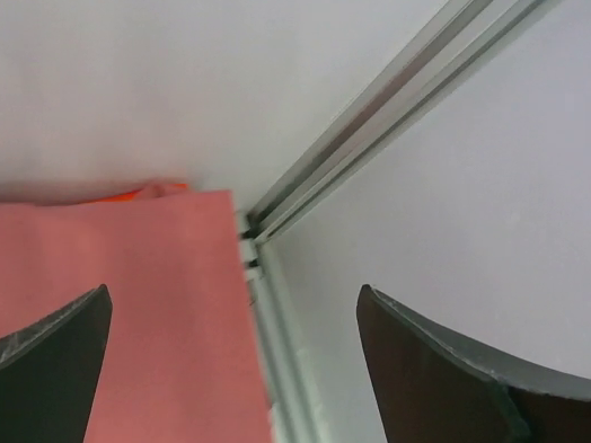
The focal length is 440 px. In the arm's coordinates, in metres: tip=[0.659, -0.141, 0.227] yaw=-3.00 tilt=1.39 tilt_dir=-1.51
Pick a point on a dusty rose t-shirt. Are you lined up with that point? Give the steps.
Dusty rose t-shirt: at (167, 345)
Spot straight below the gripper: (131, 382)
Offset right in the picture ~ 0.021 m
Offset up in the picture ~ 0.025 m
Picture right, in the arm's axes = (cos(yaw), sin(yaw)) = (cos(-3.00), sin(-3.00)) = (-0.990, -0.141)
Picture up, in the arm's axes = (-sin(yaw), cos(yaw)) = (0.141, -0.990)
Move = offset right * picture right + offset up * picture up = 0.021 * (-0.990, -0.141) + 0.025 * (0.141, -0.990) = (-0.017, -0.028) m
Goal = tip + move = (0.659, -0.141) + (-0.017, -0.028) = (0.642, -0.169) m
Distance to move = sqrt((-0.017)**2 + (-0.028)**2) = 0.033 m
Lined up (within 0.02 m)? 0.033 >= 0.02, so no
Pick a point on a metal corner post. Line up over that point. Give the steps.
Metal corner post: at (387, 92)
Spot straight below the gripper: (131, 382)
Offset right in the picture ~ 0.119 m
Offset up in the picture ~ 0.170 m
Picture right, in the arm's axes = (cos(yaw), sin(yaw)) = (cos(-3.00), sin(-3.00)) = (-0.990, -0.141)
Picture up, in the arm's axes = (-sin(yaw), cos(yaw)) = (0.141, -0.990)
Move = offset right * picture right + offset up * picture up = 0.119 * (-0.990, -0.141) + 0.170 * (0.141, -0.990) = (-0.094, -0.185) m
Goal = tip + move = (0.659, -0.141) + (-0.094, -0.185) = (0.565, -0.326) m
Distance to move = sqrt((-0.094)**2 + (-0.185)**2) = 0.208 m
Lined up already (within 0.02 m)? 0.208 >= 0.02, so no
